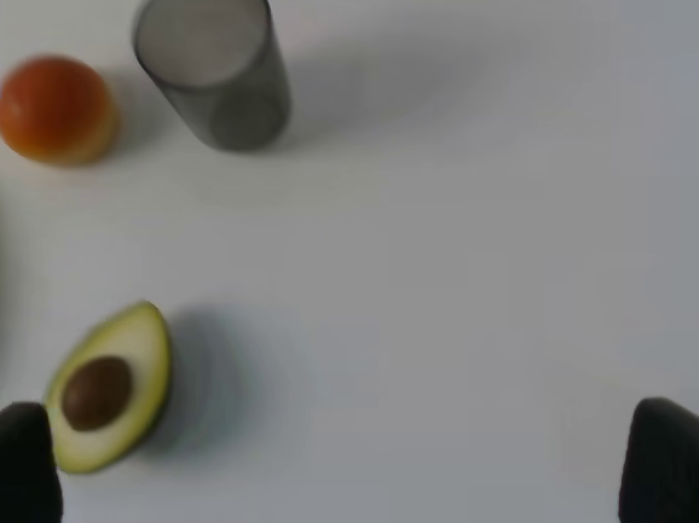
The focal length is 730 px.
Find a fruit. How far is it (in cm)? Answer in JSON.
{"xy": [55, 110], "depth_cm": 40.0}
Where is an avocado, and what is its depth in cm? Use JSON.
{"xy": [107, 396], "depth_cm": 35.6}
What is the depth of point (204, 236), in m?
0.420
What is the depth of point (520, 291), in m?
0.390
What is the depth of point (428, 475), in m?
0.370
